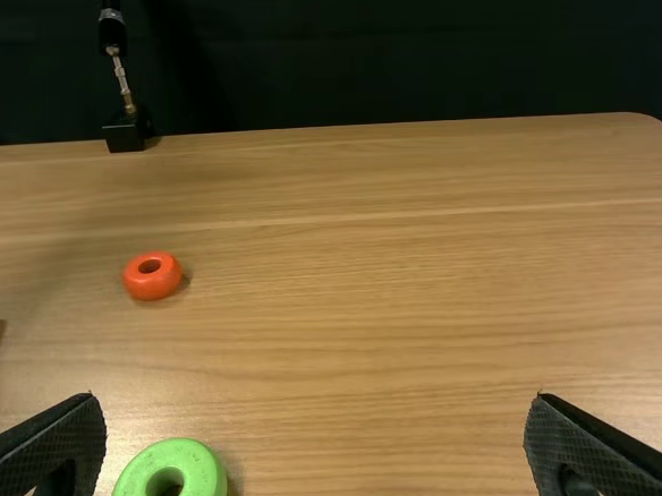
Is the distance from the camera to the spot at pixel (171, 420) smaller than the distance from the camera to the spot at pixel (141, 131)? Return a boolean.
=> True
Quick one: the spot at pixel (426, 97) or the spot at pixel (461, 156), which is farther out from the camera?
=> The spot at pixel (426, 97).
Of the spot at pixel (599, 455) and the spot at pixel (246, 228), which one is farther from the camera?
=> The spot at pixel (246, 228).
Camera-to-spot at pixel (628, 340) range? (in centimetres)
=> 29.3cm.
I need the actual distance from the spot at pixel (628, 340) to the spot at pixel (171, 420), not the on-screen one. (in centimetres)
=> 29.4cm.
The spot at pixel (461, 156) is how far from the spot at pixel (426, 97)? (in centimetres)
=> 21.0cm.
